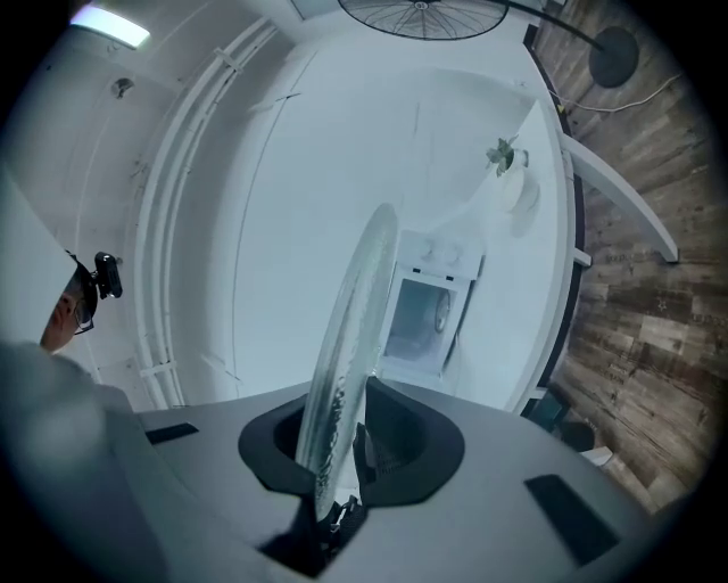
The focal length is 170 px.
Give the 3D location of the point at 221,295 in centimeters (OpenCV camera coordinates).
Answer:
(-113.6, 2.9, 114.7)

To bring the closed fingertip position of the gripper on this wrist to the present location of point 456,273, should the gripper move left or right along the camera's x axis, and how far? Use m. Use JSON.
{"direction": "right", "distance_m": 0.273}

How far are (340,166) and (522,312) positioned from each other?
1000 millimetres

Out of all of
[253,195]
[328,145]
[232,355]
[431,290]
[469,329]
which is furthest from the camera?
[232,355]

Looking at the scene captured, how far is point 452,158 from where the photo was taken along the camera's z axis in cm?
66.3

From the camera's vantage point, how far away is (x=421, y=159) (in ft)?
2.30

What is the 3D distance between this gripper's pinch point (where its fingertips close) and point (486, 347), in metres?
0.36

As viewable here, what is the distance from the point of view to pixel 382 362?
552mm

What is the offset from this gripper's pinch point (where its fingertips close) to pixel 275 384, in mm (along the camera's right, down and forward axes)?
(-624, 614, 970)

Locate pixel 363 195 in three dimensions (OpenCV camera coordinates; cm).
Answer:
(0.1, -48.2, 79.1)

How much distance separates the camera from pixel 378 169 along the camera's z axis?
75.9cm

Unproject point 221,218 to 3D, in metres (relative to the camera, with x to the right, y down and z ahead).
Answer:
(-1.139, -0.593, 1.084)

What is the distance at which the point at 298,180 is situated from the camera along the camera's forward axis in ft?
2.90

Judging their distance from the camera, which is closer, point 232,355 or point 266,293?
point 266,293

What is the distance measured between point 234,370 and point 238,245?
1045 mm

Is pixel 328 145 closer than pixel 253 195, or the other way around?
pixel 328 145

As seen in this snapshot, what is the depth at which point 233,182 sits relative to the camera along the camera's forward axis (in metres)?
1.03

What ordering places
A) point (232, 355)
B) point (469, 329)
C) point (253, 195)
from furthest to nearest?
point (232, 355)
point (253, 195)
point (469, 329)

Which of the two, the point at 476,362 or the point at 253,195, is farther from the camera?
the point at 253,195

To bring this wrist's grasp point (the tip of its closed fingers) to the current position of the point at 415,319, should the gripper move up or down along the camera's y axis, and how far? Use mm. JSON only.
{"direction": "down", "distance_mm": 67}

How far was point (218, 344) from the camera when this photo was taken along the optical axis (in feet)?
4.04

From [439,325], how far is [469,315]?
0.585 feet

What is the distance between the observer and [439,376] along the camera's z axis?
52.1cm

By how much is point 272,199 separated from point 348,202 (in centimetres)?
53.2

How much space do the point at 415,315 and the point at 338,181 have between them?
30.94 inches

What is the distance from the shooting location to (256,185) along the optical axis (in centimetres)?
97.0

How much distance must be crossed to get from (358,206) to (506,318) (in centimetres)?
77.2
